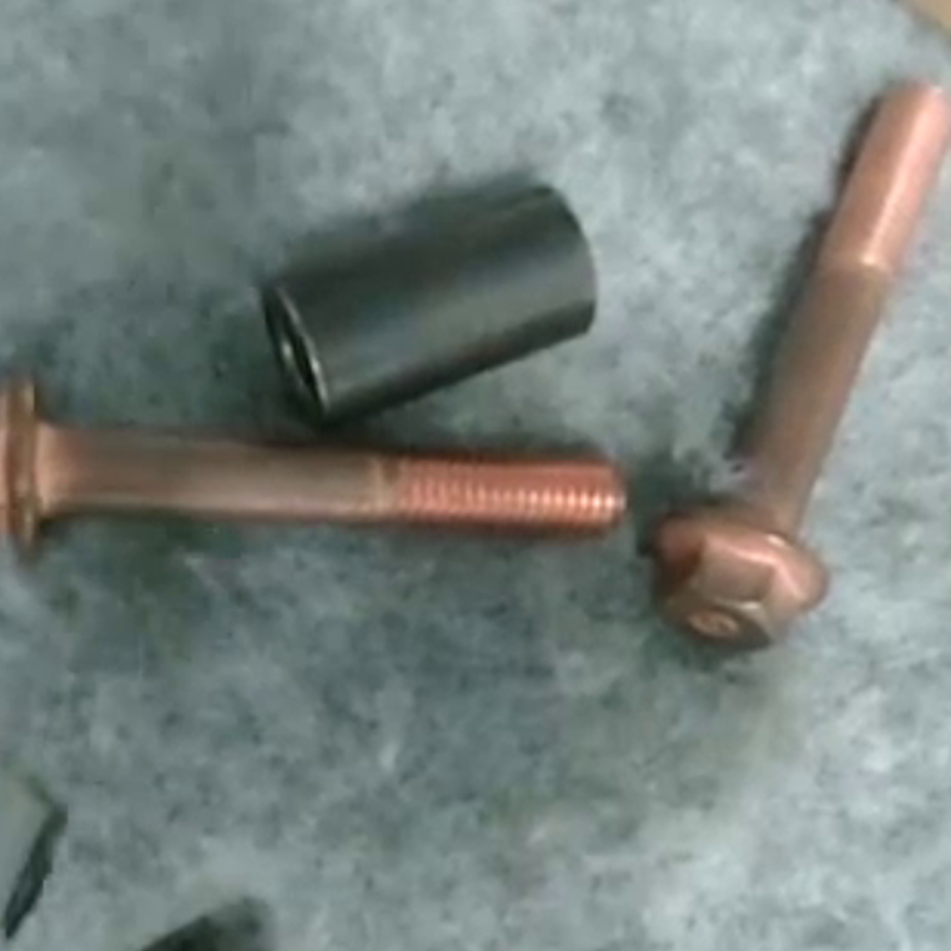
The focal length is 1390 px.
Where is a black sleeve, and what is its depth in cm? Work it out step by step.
Pixel: (436, 297)
Endpoints: (277, 355), (585, 237)
Size in the image = √((585 - 277)² + (355 - 237)²) = 330 px
Real size ≈ 3.6 cm
Depth = focal length × real size / size in the image = 1390 × 3.6 / 330 = 15.2 cm
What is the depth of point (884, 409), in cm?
17.1
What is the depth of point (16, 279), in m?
0.159
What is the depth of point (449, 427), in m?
0.164
